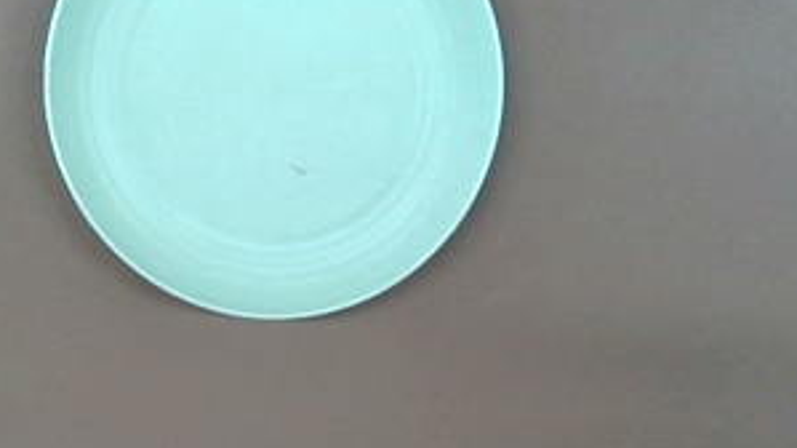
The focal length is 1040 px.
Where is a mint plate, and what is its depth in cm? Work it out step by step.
Location: (273, 81)
Endpoints: (43, 84), (505, 84)
Size in pixels = 505 - 43 = 462 px
Actual size ~ 22.8 cm
Distance from the camera = focal length * actual size / size in pixels = 1040 * 22.8 / 462 = 51.3 cm
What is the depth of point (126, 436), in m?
0.581
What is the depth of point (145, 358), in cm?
56.9
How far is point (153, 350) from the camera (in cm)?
56.8
